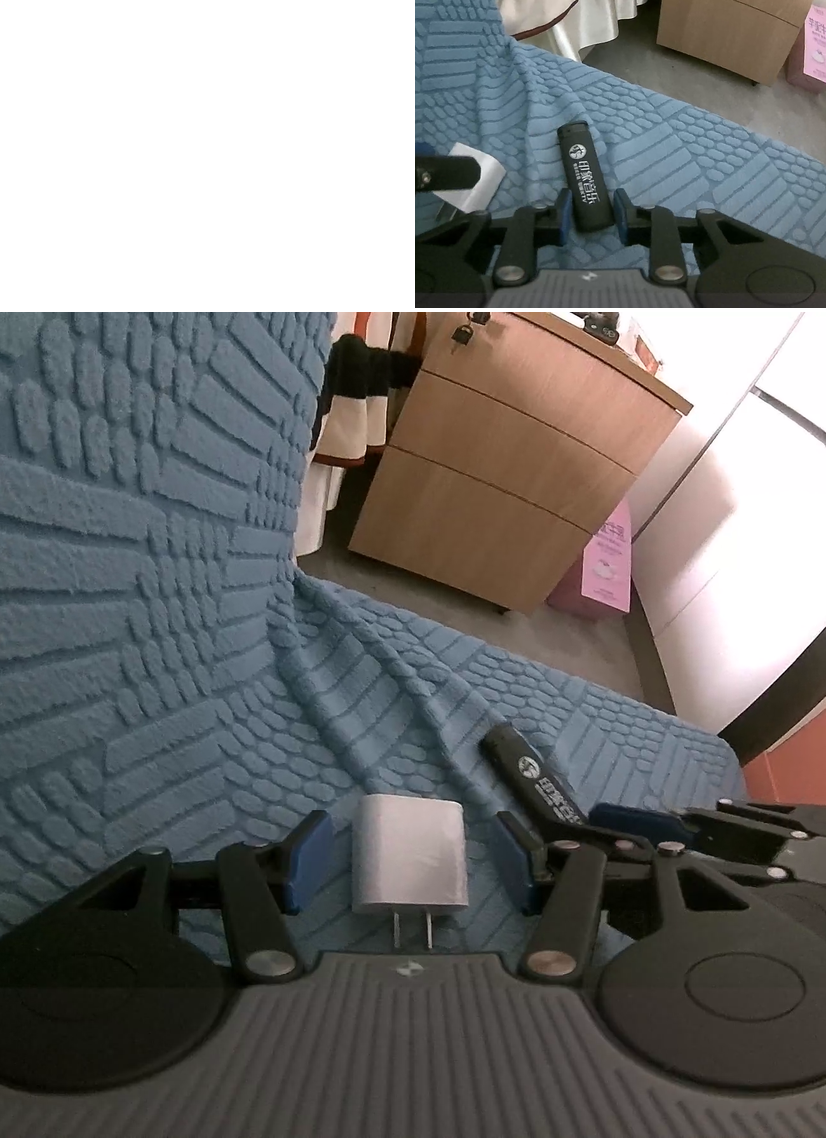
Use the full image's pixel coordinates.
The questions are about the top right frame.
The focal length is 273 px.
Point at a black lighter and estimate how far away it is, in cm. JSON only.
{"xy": [584, 178], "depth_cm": 17.9}
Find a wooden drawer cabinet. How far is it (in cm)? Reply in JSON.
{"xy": [744, 10], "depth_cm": 59.6}
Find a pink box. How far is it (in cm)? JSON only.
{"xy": [819, 50], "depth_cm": 66.0}
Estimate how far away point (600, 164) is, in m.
0.196
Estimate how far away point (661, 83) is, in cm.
79.3
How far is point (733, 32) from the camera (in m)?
0.666
